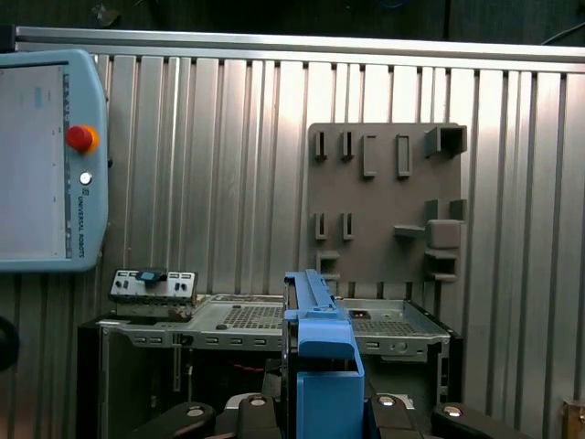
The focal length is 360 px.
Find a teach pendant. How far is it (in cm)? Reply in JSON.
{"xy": [46, 155], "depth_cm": 47.7}
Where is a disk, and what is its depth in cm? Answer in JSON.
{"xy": [315, 358], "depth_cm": 11.2}
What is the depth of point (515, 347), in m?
0.497
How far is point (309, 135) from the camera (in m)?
0.498
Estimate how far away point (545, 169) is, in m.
0.497
